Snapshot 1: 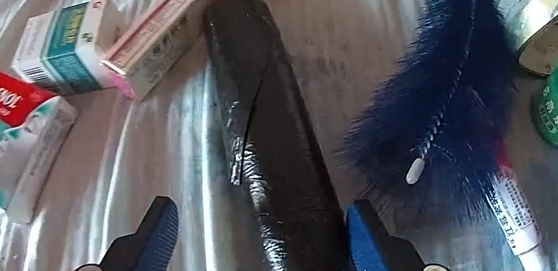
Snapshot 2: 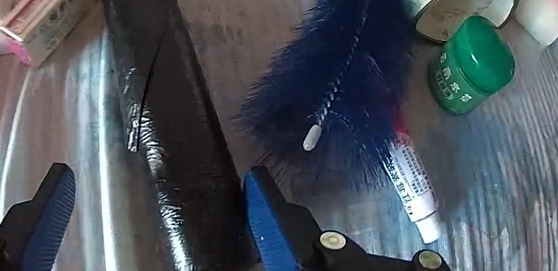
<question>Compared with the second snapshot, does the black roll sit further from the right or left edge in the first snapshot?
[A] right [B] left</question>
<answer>B</answer>
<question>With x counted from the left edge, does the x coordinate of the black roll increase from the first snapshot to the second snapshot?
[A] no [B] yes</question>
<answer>A</answer>
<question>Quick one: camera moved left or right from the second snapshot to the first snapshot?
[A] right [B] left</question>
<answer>B</answer>
